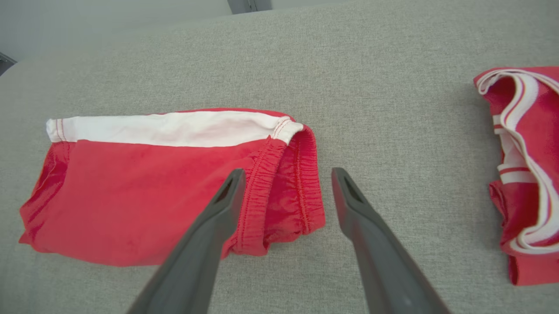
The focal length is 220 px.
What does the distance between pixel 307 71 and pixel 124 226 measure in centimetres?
24.5

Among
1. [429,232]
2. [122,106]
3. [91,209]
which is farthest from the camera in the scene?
[122,106]

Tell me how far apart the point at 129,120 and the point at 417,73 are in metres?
0.307

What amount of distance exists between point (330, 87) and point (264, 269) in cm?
18.9

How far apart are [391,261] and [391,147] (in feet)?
0.518

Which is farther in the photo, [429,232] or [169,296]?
[429,232]

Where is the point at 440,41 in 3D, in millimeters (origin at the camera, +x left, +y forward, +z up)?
(-182, 230, 128)

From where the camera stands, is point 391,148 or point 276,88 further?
point 276,88

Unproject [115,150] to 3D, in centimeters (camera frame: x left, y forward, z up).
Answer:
(16.9, 22.3, 0.6)

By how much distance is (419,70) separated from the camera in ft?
0.720

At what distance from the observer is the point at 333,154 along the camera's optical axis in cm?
20.2

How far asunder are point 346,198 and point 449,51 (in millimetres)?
247

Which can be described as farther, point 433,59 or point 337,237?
point 433,59

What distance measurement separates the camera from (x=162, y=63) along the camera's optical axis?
0.287 meters

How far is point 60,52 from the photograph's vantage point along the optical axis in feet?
1.153

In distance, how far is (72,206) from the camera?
218 mm

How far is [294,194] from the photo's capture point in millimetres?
170

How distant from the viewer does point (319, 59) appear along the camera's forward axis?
0.244 metres

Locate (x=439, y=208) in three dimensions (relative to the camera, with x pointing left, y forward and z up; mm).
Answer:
(-135, 174, -43)

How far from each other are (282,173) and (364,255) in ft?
0.355

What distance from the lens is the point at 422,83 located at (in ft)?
0.700

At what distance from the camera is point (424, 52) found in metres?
0.227

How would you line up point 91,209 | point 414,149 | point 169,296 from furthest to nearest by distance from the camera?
point 91,209 → point 414,149 → point 169,296
